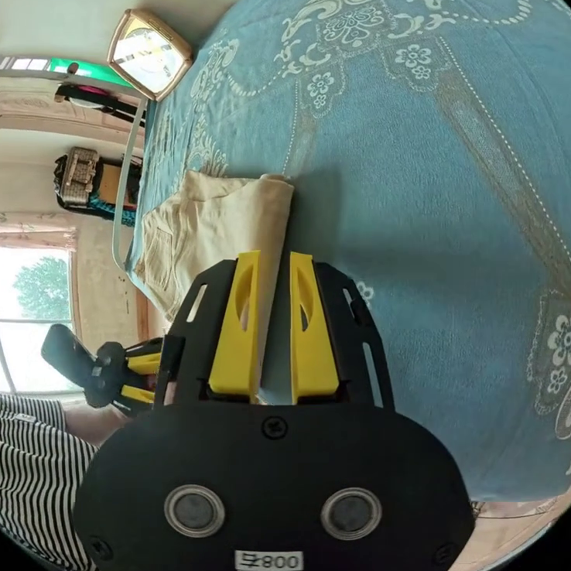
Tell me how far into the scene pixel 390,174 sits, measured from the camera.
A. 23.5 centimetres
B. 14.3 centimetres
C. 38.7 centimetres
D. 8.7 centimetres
B
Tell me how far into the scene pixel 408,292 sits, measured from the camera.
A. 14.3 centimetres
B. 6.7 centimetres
A
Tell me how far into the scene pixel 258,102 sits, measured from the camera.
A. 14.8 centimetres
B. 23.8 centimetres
B
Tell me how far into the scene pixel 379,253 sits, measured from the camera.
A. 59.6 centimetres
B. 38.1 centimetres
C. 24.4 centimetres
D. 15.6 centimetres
D
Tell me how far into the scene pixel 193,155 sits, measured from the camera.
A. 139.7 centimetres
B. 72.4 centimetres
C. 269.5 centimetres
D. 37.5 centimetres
D
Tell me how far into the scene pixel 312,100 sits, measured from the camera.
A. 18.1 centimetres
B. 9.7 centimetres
A
